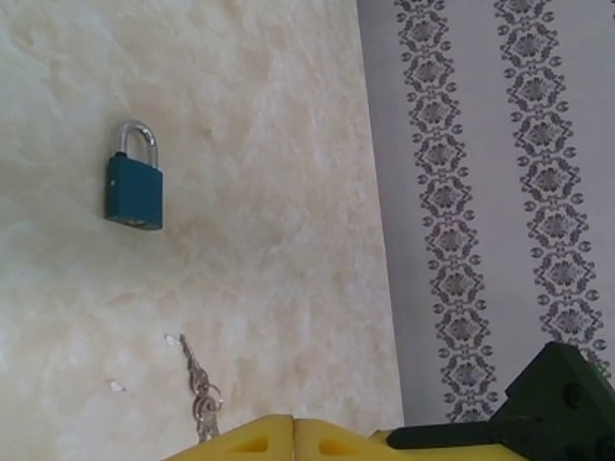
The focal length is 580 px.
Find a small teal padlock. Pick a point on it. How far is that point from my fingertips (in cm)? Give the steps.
Where the fingertips would meet: pixel (293, 447), depth ≈ 9.4 cm
Small teal padlock: pixel (133, 182), depth ≈ 32.2 cm
Forward = object depth − fingertip depth = 32.2 − 9.4 = 22.8 cm
Right of the fingertips ≈ -8.7 cm
Down from the fingertips ≈ -6.5 cm
Straight-line distance = √(forward² + right² + down²) = √(22.8² + (-8.7)² + (-6.5)²) = 25.3 cm
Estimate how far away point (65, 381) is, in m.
0.277
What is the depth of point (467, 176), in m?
0.771
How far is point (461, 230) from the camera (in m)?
0.770
